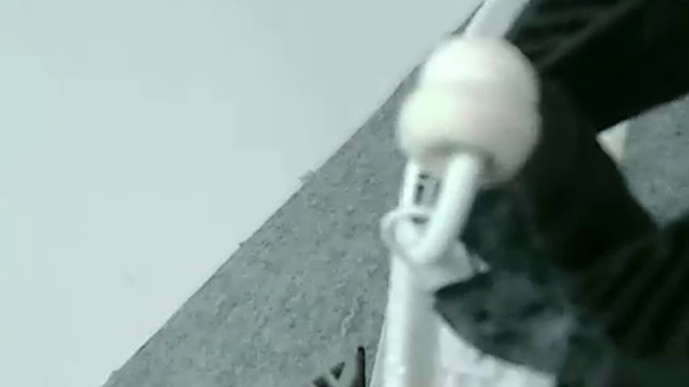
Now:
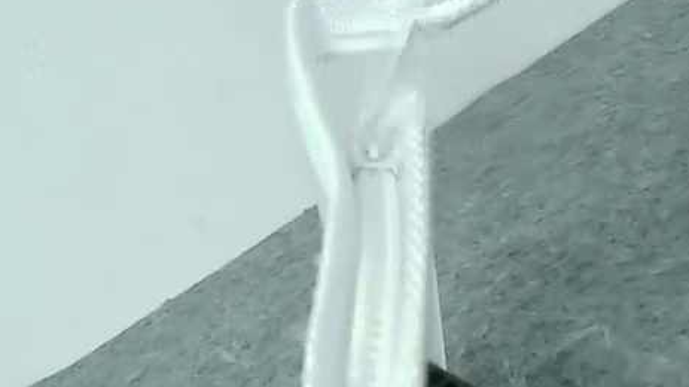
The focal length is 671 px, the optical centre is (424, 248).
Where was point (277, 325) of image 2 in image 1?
[231, 379]
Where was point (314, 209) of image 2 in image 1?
[250, 241]
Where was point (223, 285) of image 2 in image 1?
[169, 344]
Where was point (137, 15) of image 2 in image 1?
[3, 81]
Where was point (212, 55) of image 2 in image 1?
[97, 106]
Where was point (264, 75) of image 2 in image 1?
[160, 114]
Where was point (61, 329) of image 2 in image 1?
out of view
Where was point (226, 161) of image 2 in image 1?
[142, 213]
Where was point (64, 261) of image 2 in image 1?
out of view
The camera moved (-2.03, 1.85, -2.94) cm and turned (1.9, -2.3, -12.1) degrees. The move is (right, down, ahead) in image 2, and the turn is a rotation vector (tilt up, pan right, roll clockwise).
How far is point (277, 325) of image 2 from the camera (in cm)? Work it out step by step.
In image 1: (231, 379)
Lens distortion: small
Corrected for the turn = (231, 379) rotated by (-1.9, 2.3, 12.1) degrees = (233, 360)
Parallax in x = 233 - 277 = -44 px
Pixels from centre = 233 - 424 = -191 px
Depth = (focal length * move right - pixels from centre * move ahead) / parallax = (671 * (-2.03) - (-191) * (-2.94)) / (-44) = (-1362.13 - 561.54) / (-44) = -1923.67 / (-44) = 43.7 cm
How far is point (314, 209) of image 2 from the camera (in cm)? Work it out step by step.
In image 1: (250, 241)
Lens distortion: small
Corrected for the turn = (250, 241) rotated by (-1.9, 2.3, 12.1) degrees = (281, 230)
Parallax in x = 281 - 314 = -33 px
Pixels from centre = 281 - 424 = -143 px
Depth = (focal length * move right - pixels from centre * move ahead) / parallax = (671 * (-2.03) - (-143) * (-2.94)) / (-33) = (-1362.13 - 420.42) / (-33) = -1782.55 / (-33) = 54.0 cm
